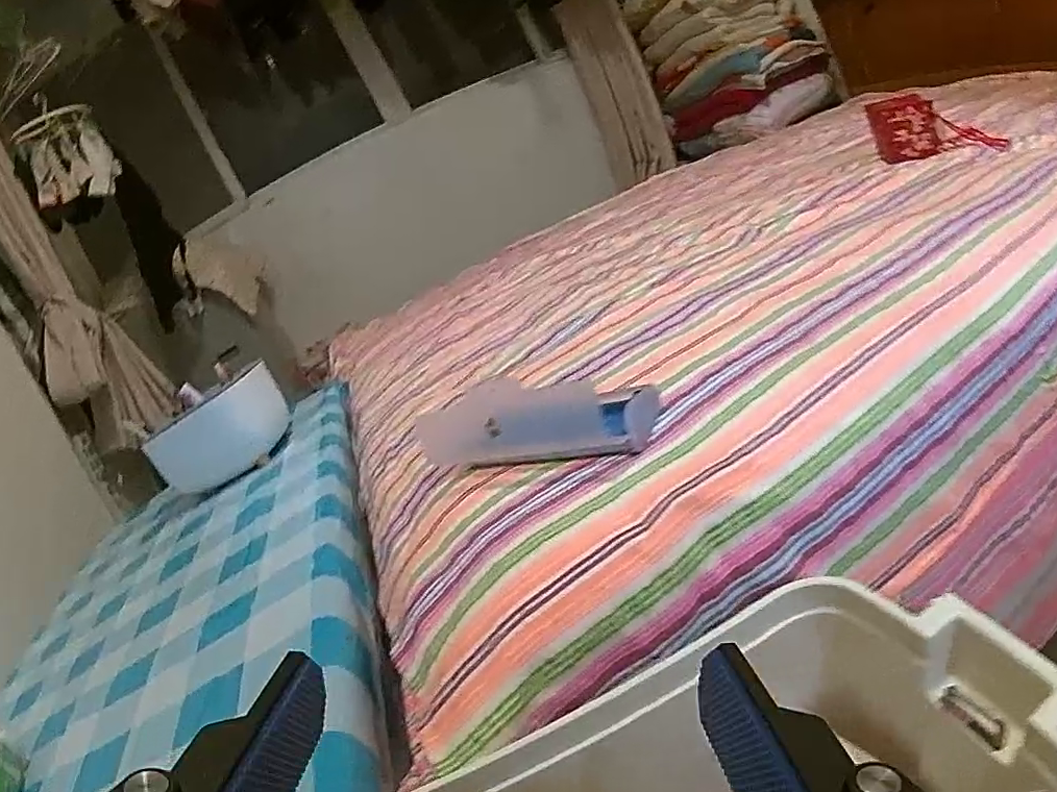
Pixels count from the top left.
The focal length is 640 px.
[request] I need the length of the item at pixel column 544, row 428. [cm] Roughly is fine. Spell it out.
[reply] Seventeen centimetres
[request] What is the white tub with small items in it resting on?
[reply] the blue and white checked cloth
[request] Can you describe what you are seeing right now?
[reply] I see a tilted view of a bedroom with a colourful striped bed, a checked cloth-covered surface beside it, clothes hanging by a window, and my two gripper fingers in front of a pale plastic tub.
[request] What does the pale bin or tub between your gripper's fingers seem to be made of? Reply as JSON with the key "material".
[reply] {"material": "plastic"}
